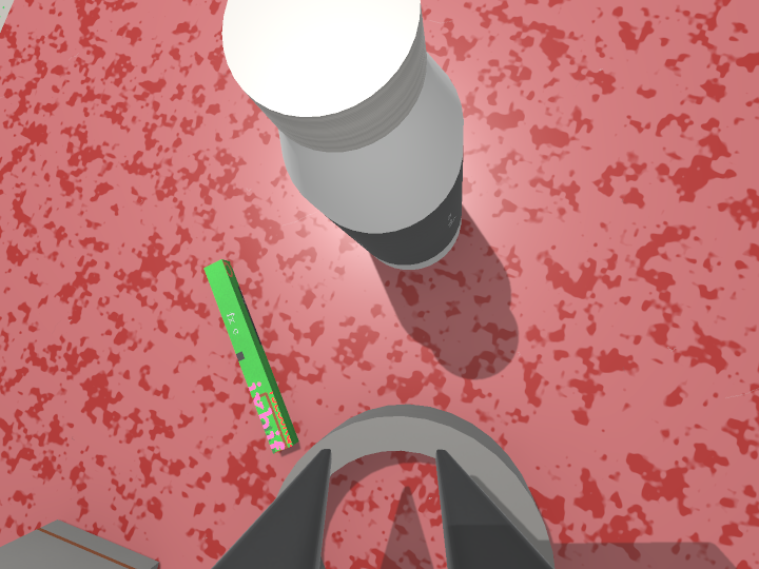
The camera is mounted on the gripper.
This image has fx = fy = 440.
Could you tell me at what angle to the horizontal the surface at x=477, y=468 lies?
0°
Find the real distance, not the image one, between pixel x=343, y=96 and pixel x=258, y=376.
144 mm
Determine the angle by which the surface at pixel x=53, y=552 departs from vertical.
0°
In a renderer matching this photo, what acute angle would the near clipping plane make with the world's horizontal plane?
12°
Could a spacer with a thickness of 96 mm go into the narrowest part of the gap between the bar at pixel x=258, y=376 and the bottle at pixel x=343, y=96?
no
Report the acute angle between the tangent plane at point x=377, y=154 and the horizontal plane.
71°
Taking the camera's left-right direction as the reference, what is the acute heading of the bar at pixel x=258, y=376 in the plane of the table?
66°
